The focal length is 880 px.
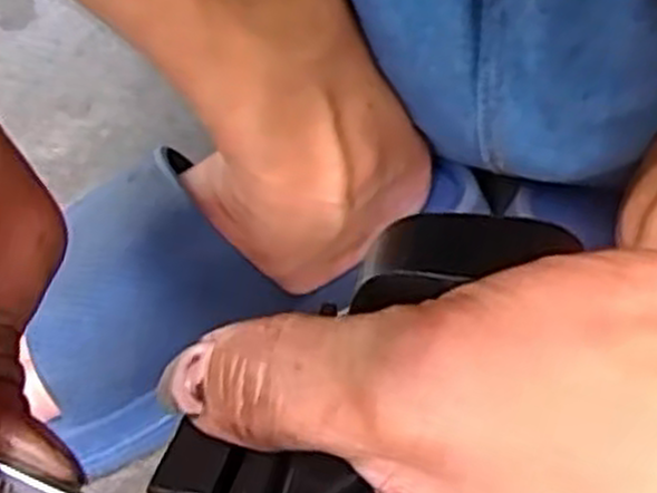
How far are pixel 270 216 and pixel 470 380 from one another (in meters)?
0.236

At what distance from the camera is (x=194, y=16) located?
286mm

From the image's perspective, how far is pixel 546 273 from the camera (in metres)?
0.144

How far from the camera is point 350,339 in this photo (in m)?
0.142

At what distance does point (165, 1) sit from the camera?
0.277m

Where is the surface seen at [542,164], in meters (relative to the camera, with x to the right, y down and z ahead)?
(0.083, -0.031, 0.345)

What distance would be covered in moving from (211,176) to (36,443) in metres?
0.229

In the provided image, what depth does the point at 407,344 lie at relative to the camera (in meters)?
0.134

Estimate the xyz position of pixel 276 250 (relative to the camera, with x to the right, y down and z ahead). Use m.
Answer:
(-0.022, 0.002, 0.369)

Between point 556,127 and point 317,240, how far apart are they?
10.8 centimetres

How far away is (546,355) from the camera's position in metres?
0.133

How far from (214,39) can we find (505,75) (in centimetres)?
10.3

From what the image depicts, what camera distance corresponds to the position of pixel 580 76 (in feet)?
0.928

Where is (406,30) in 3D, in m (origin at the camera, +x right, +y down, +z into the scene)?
(0.027, -0.073, 0.306)

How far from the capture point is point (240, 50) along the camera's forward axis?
0.304m

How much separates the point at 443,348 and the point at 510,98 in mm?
208

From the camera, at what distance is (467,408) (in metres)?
0.129

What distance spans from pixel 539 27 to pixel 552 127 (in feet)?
0.176
